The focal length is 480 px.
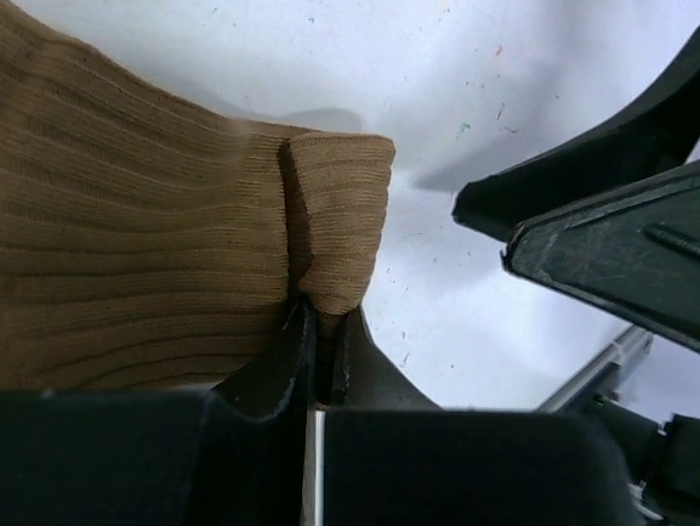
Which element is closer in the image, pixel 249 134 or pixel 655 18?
pixel 249 134

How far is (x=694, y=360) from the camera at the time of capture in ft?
2.131

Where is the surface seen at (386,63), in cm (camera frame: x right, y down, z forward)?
(1.2, -6.8, 16.1)

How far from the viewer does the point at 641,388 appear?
2.296ft

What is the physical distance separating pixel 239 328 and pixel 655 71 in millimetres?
415

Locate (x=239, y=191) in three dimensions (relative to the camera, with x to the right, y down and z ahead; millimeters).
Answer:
(-30, -20, 130)

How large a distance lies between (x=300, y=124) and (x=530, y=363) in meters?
0.280

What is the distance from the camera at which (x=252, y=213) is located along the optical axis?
13.4 cm

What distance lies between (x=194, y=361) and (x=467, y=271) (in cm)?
15.2

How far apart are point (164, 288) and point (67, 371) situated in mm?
29

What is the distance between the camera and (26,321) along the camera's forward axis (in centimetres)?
10.1

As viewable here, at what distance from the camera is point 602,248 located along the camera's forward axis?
0.391 ft

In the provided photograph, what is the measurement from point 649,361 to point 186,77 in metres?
0.772

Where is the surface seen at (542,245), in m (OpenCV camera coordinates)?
(0.048, -0.004, 0.118)

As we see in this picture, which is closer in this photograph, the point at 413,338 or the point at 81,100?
the point at 81,100

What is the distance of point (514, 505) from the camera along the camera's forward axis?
0.099 ft

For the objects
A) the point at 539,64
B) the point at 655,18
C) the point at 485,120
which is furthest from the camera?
the point at 655,18

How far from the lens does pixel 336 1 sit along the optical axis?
13.9 centimetres

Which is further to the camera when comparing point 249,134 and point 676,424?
point 676,424

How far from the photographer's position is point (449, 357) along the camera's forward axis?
0.831 ft

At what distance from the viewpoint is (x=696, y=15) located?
427mm

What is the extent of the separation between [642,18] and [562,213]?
11.99 inches

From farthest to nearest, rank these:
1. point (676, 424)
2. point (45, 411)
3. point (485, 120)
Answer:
point (676, 424) > point (485, 120) > point (45, 411)
